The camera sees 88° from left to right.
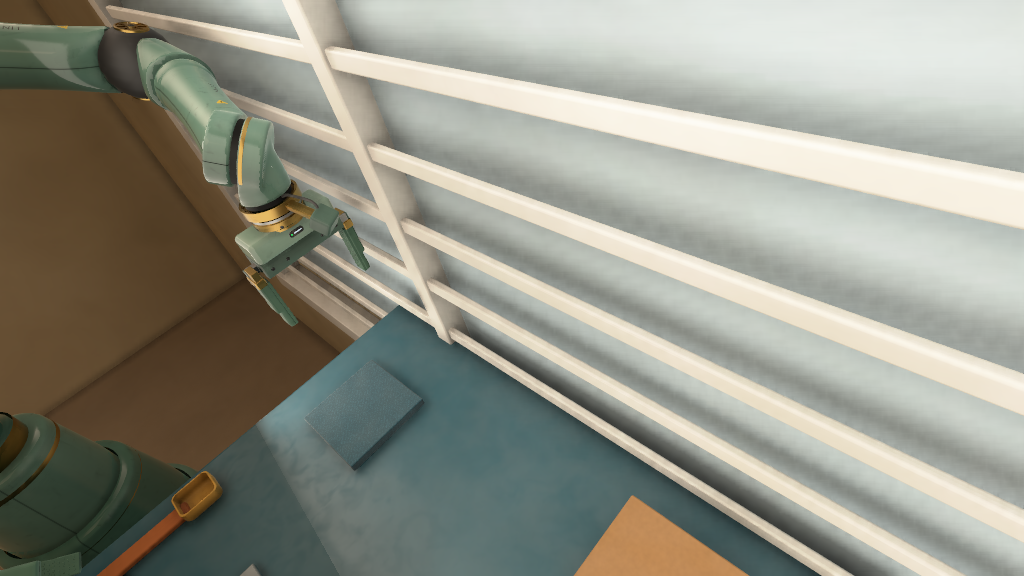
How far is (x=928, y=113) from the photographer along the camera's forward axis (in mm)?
226

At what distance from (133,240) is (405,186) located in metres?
2.10

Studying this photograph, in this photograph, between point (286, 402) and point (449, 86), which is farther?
point (286, 402)

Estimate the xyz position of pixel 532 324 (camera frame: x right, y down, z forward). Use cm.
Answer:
(2.4, 4.3, 62.8)

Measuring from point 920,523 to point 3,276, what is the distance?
8.603 ft

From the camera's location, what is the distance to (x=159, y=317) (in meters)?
2.35

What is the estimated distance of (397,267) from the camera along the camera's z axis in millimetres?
737

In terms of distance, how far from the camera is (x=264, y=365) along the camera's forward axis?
2.10 meters

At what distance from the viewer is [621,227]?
40.9cm

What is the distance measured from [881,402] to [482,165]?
35.5 centimetres

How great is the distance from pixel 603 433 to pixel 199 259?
2.34 metres

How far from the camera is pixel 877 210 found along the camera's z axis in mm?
267

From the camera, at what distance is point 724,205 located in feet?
1.08

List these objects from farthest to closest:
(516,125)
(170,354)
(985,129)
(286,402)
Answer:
(170,354) > (286,402) > (516,125) > (985,129)

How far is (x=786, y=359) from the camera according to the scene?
14.86 inches

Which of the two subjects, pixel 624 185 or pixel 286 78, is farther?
pixel 286 78

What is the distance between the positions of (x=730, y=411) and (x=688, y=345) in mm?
76

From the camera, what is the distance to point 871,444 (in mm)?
335

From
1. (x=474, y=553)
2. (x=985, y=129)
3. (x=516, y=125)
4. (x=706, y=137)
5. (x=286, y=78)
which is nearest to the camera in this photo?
(x=985, y=129)

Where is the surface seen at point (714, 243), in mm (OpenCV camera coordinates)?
(135, -30, 355)

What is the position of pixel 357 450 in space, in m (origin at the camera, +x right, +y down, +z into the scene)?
(-0.194, 0.205, 0.668)

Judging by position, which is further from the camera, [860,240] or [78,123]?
[78,123]

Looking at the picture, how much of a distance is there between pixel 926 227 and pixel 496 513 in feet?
1.59
